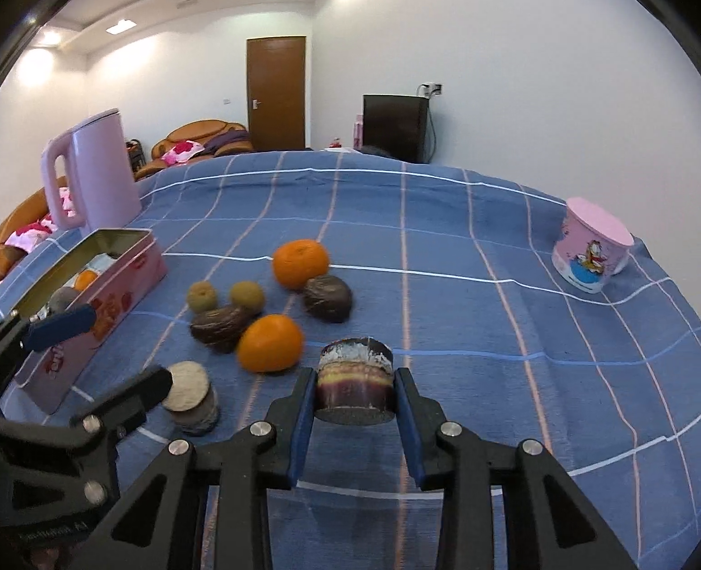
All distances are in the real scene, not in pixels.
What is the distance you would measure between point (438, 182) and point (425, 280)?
0.172 meters

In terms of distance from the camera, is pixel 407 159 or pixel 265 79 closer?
pixel 407 159

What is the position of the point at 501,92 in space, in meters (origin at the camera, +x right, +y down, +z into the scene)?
(0.681, -0.895, 0.903)

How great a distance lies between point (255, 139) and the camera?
3637 mm

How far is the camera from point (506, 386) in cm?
15.0

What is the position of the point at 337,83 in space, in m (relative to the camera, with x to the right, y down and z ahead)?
(-0.145, -2.277, 2.539)

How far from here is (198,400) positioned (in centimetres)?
11.4

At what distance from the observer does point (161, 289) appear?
0.730 feet

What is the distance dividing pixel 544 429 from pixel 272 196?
1.277ft

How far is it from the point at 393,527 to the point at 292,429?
0.252 feet

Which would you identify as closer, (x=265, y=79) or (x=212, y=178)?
(x=212, y=178)

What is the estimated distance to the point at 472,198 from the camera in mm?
330

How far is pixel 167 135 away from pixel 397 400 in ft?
14.513

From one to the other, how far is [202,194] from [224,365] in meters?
0.331

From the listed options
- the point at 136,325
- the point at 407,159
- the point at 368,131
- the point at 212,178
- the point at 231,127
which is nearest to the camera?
the point at 136,325

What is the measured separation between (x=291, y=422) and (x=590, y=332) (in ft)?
0.901

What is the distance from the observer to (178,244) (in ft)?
0.945

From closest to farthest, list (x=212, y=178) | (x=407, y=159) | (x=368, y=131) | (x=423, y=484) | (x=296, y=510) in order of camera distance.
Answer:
1. (x=423, y=484)
2. (x=296, y=510)
3. (x=212, y=178)
4. (x=407, y=159)
5. (x=368, y=131)

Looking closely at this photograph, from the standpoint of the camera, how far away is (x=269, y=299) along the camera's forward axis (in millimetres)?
215

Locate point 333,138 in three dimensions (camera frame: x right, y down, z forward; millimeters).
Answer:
(-204, -1780, 3046)

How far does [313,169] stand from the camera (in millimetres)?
362

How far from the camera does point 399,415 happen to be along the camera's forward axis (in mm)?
95

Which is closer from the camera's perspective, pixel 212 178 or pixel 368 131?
pixel 212 178
